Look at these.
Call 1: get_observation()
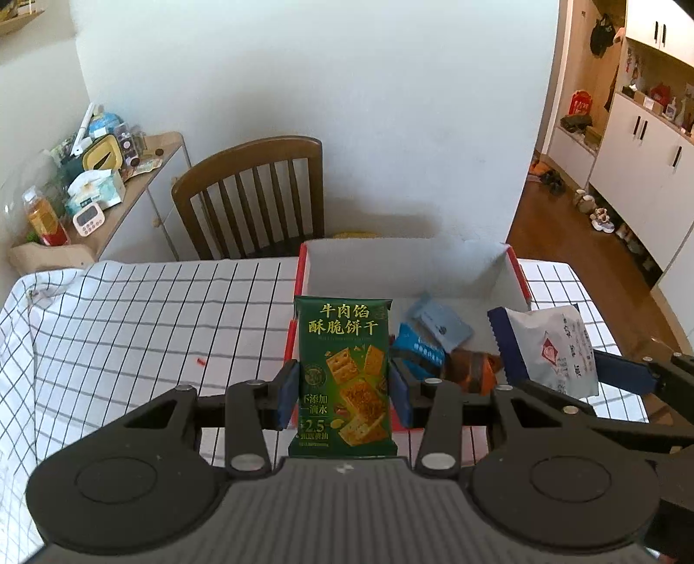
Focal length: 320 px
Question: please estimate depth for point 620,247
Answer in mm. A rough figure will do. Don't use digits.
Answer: one thousand six hundred ninety millimetres

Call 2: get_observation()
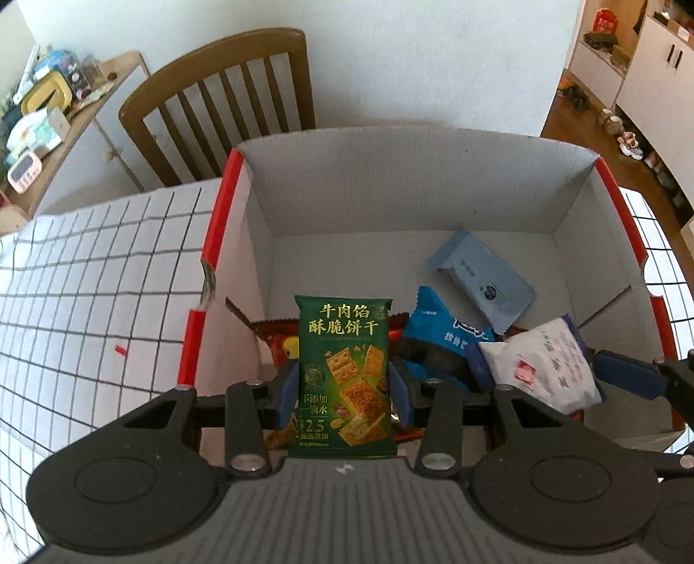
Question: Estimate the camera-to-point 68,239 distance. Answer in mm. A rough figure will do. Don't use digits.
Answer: three hundred thirty millimetres

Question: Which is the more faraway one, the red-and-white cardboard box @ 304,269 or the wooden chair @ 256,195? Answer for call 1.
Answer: the wooden chair

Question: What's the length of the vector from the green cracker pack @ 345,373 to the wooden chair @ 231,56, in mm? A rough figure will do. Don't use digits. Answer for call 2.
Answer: seven hundred thirty millimetres

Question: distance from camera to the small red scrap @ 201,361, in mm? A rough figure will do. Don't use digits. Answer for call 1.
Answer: four hundred thirteen millimetres

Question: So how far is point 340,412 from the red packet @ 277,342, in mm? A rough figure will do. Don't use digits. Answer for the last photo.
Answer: eighty-five millimetres

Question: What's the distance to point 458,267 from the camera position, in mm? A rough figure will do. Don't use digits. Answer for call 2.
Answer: two hundred thirty-eight millimetres

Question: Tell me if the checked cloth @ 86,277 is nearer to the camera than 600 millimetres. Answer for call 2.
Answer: yep

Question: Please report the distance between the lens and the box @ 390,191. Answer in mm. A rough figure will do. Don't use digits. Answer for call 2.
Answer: two hundred thirty-eight millimetres

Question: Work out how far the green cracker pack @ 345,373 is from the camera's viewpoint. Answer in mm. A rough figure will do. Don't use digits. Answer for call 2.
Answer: one hundred forty-four millimetres

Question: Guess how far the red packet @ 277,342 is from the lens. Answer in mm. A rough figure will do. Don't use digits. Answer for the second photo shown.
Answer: two hundred eleven millimetres

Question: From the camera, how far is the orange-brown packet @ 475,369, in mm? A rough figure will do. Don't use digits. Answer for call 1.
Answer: three hundred thirty-four millimetres

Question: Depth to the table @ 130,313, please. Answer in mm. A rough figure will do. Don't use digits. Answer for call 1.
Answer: four hundred sixty-nine millimetres

